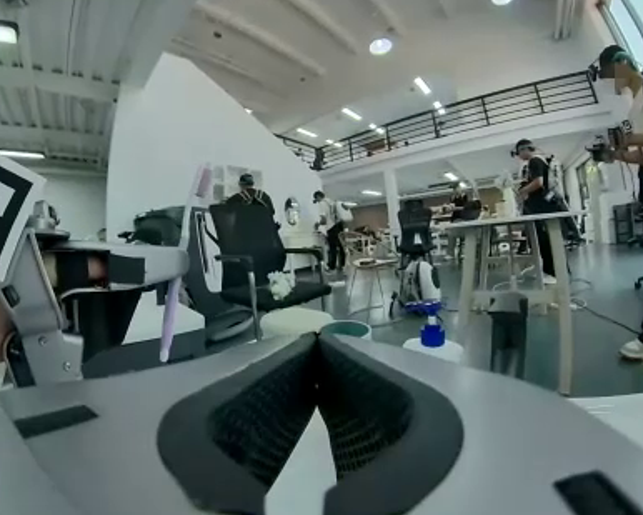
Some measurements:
> Give the depth of point 202,100 relative to the camera. [m] Round it.
roughly 3.0 meters
> Could you estimate how far point 527,124 is from the camera in m? Round it.
roughly 3.7 meters
> Would you say point 260,55 sits under 8 meters away from the camera? Reply YES or NO.
YES
> Distance, point 358,37 to point 259,224 in m? Round it.
roughly 6.4 meters
> What's the depth of point 259,224 in this frame in m? Round it.
roughly 1.7 meters
> Could you work out the distance between point 92,252 and point 260,55 in m? Round it.
roughly 7.4 meters
